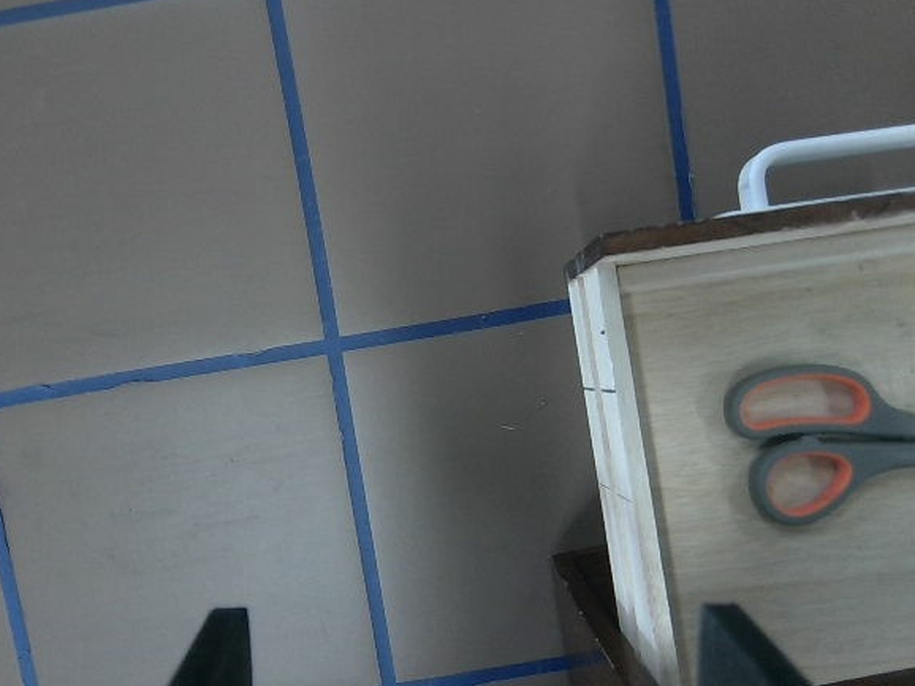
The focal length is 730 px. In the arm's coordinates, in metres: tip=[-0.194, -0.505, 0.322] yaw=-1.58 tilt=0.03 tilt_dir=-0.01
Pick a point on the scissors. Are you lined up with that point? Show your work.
Scissors: at (831, 431)
Where the gripper would land: (431, 410)
Gap right in the image ≈ 0.194 m
Gap up in the image ≈ 0.005 m (as if seen from straight overhead; perspective puts the point's pixel below the landing spot)
Image right, in the arm's axes = (cos(yaw), sin(yaw)) = (cos(-1.58), sin(-1.58)) = (-0.009, -1.000)
Image up, in the arm's axes = (-sin(yaw), cos(yaw)) = (1.000, -0.009)
Move = gap right * image right + gap up * image up = 0.194 * (-0.009, -1.000) + 0.005 * (1.000, -0.009) = (0.003, -0.194) m
New position = tip + move = (-0.194, -0.505) + (0.003, -0.194) = (-0.191, -0.699) m
Distance to move = sqrt(0.003^2 + (-0.194)^2) = 0.194 m
Lined up (within 0.02 m)? 0.194 >= 0.02, so no
